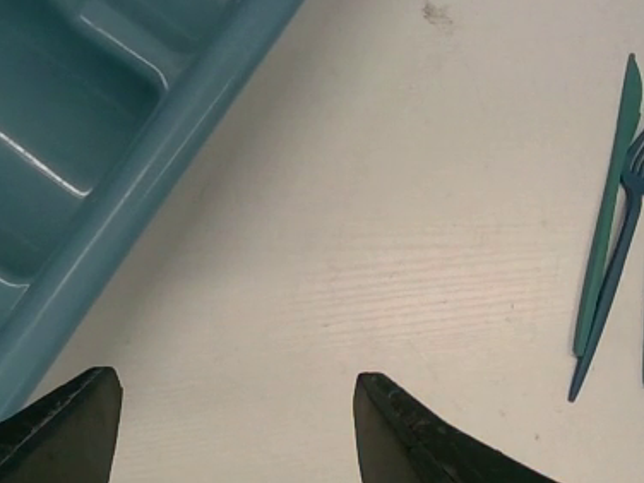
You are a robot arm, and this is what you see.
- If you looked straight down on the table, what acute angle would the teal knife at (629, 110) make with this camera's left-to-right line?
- 74 degrees
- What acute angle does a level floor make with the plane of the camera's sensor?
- 20 degrees
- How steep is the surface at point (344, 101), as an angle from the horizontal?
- 0 degrees
